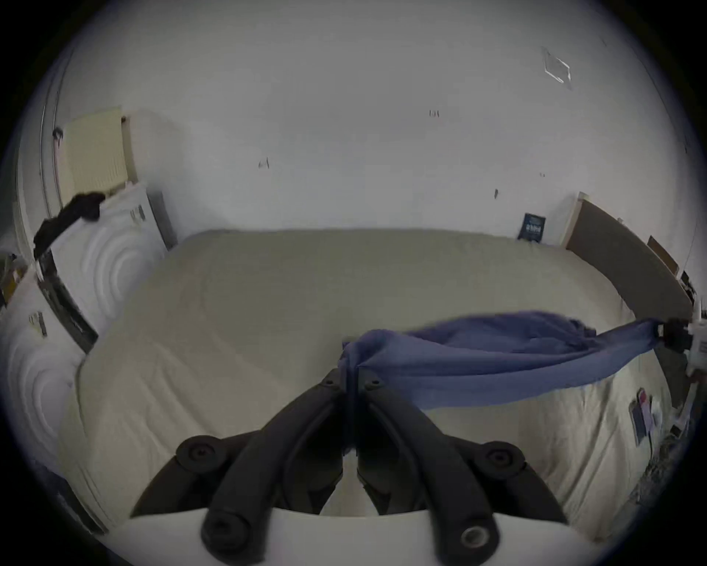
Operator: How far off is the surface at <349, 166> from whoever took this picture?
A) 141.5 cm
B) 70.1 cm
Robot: B)
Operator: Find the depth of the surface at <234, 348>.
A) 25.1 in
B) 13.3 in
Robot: B)
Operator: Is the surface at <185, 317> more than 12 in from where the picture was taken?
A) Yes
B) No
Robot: A)
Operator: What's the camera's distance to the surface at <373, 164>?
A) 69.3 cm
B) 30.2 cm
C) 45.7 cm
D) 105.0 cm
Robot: A)
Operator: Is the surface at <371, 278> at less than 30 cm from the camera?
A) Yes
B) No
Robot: B)
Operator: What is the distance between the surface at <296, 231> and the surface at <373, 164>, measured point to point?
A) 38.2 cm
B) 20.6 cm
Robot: A)
